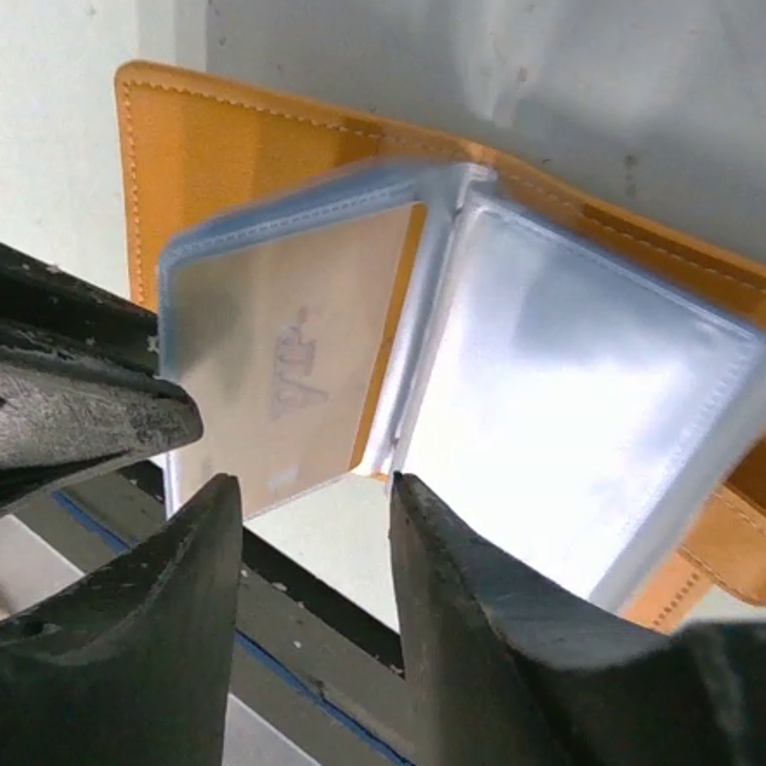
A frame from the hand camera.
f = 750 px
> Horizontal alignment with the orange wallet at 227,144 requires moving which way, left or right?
left
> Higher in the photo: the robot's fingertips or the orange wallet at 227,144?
the orange wallet at 227,144
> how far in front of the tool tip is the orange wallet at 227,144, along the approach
approximately 61 mm
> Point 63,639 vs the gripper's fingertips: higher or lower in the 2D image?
lower
